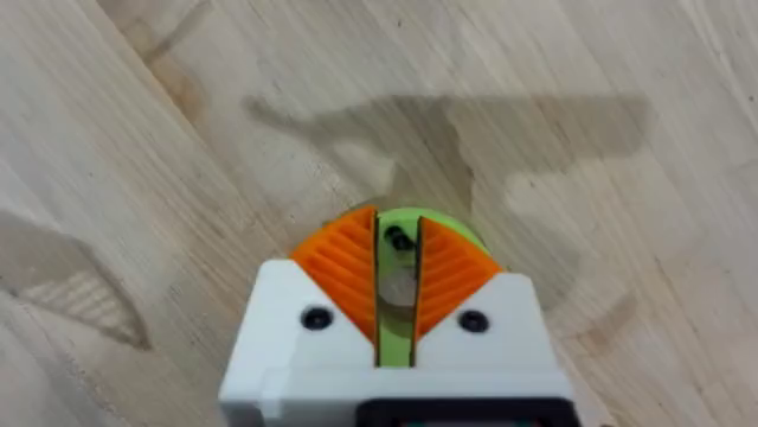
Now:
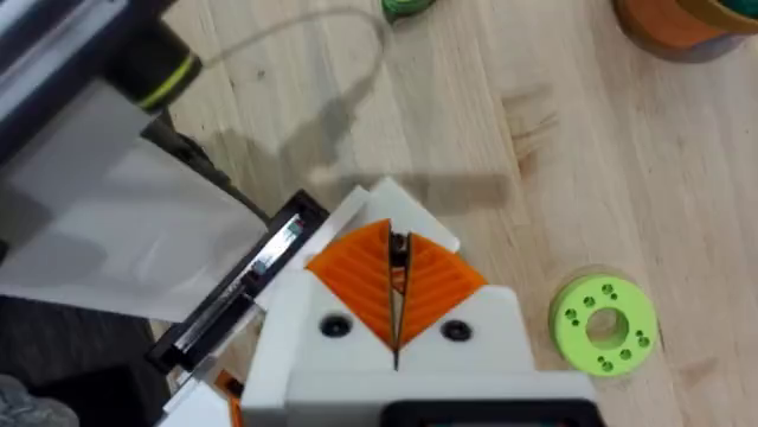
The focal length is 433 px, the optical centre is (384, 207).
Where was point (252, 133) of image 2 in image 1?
out of view
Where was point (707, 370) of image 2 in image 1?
[625, 320]
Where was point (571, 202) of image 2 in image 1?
[290, 131]
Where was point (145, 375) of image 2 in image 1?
out of view
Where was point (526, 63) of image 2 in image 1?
out of view
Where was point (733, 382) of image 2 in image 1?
[676, 324]
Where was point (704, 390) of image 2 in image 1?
[631, 354]
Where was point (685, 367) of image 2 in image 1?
[585, 328]
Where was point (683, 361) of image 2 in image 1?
[580, 319]
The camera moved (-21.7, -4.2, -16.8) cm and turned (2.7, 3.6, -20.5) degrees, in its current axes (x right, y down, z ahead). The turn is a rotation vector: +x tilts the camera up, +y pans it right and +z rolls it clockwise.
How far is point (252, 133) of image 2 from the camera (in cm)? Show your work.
Same point in image 1: out of view, so can't triangulate
Depth ≈ 38.6 cm
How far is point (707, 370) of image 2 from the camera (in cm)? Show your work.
Same point in image 1: (625, 320)
Lens distortion: small
Corrected for the turn = (625, 320) rotated by (-2.7, -3.6, 20.5) degrees = (538, 410)
Shift in x = 538 - 707 = -169 px
Pixels from centre = 538 - 384 = 154 px
Depth = (focal length · move right - pixels from centre · move ahead) / shift = (433 · (-21.7) - 154 · (-16.8)) / (-169) = (-9396.1 - (-2587.2)) / (-169) = -6808.9 / (-169) = 40.3 cm
